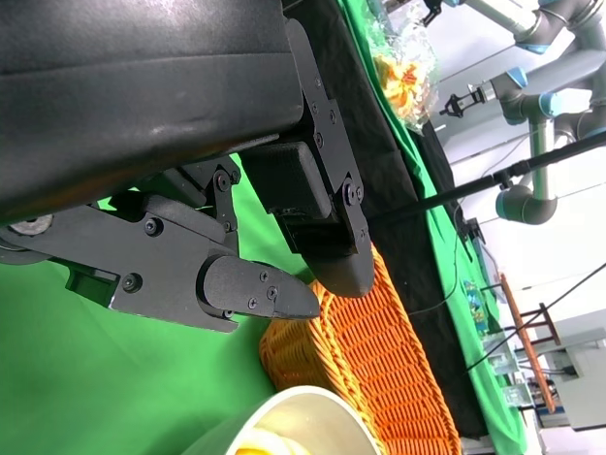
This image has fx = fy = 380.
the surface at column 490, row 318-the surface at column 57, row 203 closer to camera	The surface at column 57, row 203
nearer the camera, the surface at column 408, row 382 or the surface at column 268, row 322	The surface at column 268, row 322
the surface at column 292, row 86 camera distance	10.1 centimetres
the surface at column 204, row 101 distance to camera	7.6 centimetres
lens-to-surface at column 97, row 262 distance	8.8 centimetres
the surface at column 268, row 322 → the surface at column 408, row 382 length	20.3 centimetres
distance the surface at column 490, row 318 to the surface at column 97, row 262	129.7 centimetres
